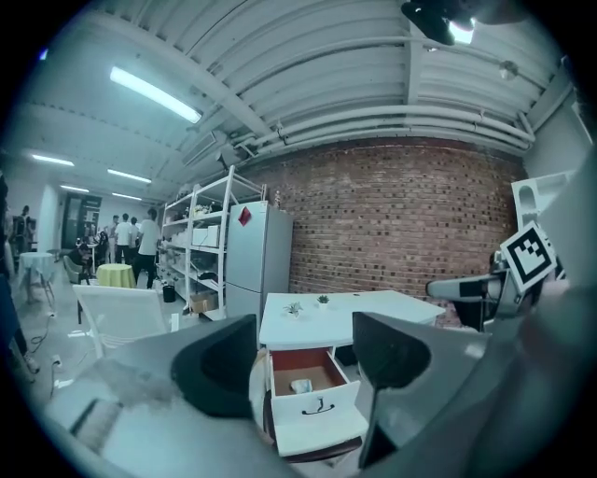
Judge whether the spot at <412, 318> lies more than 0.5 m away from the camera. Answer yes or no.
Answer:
yes
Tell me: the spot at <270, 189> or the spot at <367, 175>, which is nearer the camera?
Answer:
the spot at <367, 175>
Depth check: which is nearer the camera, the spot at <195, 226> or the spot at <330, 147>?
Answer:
the spot at <330, 147>
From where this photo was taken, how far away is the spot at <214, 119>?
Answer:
1.47 m
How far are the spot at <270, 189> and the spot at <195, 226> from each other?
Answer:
1.29 m
